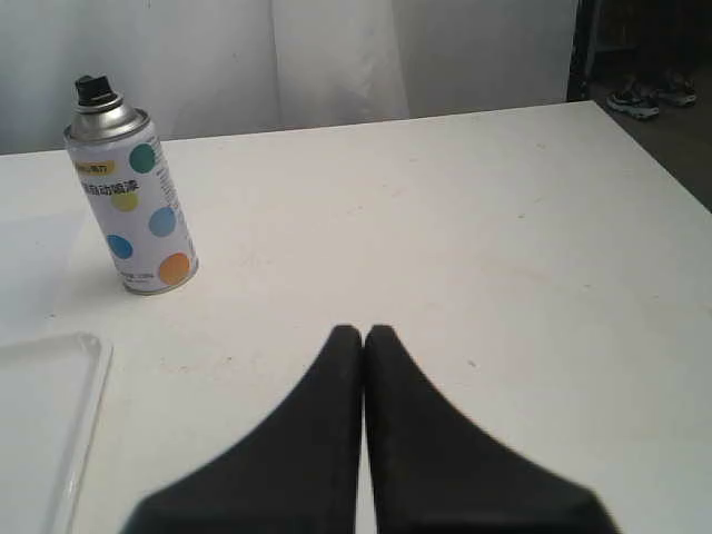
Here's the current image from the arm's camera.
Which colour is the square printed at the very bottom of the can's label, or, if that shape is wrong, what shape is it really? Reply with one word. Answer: Circle
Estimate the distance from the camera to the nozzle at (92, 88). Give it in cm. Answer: 37.1 cm
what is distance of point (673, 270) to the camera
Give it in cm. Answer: 42.6 cm
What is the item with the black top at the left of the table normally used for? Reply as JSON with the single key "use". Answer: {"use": "spraying paint onto surfaces"}
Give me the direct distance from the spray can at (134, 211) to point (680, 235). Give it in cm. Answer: 43.7 cm
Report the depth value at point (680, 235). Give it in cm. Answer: 46.3 cm
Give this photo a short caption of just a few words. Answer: Spray can on a white table
